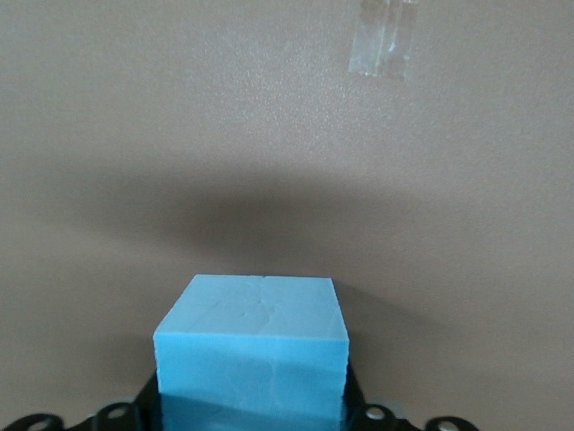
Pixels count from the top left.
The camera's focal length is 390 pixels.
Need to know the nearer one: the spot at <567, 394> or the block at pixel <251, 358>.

Looks like the block at pixel <251, 358>.

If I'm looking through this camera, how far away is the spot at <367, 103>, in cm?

Its depth is about 15.6 cm.

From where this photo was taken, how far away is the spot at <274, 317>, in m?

About 0.134 m from the camera.

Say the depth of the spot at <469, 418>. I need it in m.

I'd say 0.185 m.

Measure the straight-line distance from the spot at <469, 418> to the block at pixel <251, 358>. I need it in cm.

It's about 13.0 cm.

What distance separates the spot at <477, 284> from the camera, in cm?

17.1 cm from the camera.

